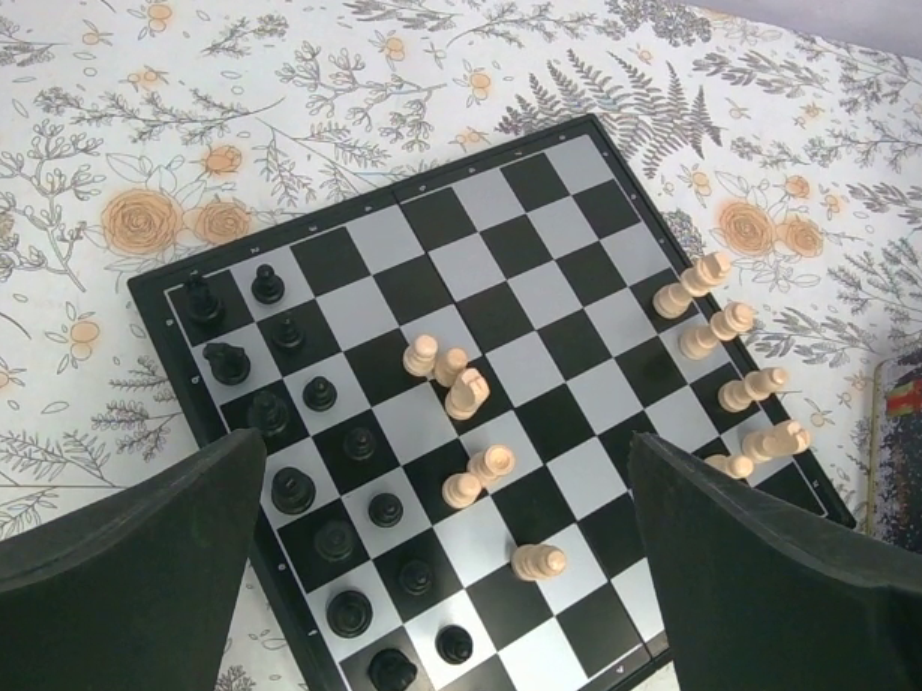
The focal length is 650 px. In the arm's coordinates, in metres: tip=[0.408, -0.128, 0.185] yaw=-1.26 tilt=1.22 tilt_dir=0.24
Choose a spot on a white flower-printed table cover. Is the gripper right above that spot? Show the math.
White flower-printed table cover: pixel (65, 143)
Going straight down, the gripper lands at: (386, 520)
Offset right in the image ≈ -0.176 m
Offset up in the image ≈ 0.193 m
Image right, in the arm's axes = (cos(yaw), sin(yaw)) = (cos(-1.26), sin(-1.26)) = (0.306, -0.952)
Image up, in the arm's axes = (-sin(yaw), cos(yaw)) = (0.952, 0.306)
Move = offset right · image right + offset up · image up = -0.176 · (0.306, -0.952) + 0.193 · (0.952, 0.306) = (0.130, 0.227) m
New position = tip + move = (0.408, -0.128) + (0.130, 0.227) = (0.538, 0.099) m
Length of the move = √(0.130² + 0.227²) = 0.262 m
Lined up (within 0.02 m)? 0.262 ≥ 0.02, so no
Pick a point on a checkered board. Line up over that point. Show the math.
Checkered board: pixel (505, 255)
Going straight down, the gripper lands at: (386, 520)
Offset right in the image ≈ 0.060 m
Offset up in the image ≈ 0.142 m
Image right, in the arm's axes = (cos(yaw), sin(yaw)) = (cos(-1.26), sin(-1.26)) = (0.306, -0.952)
Image up, in the arm's axes = (-sin(yaw), cos(yaw)) = (0.952, 0.306)
Move = offset right · image right + offset up · image up = 0.060 · (0.306, -0.952) + 0.142 · (0.952, 0.306) = (0.154, -0.014) m
New position = tip + move = (0.408, -0.128) + (0.154, -0.014) = (0.562, -0.142) m
Length of the move = √(0.154² + (-0.014)²) = 0.155 m
Lined up already (within 0.02 m)? 0.155 ≥ 0.02, so no
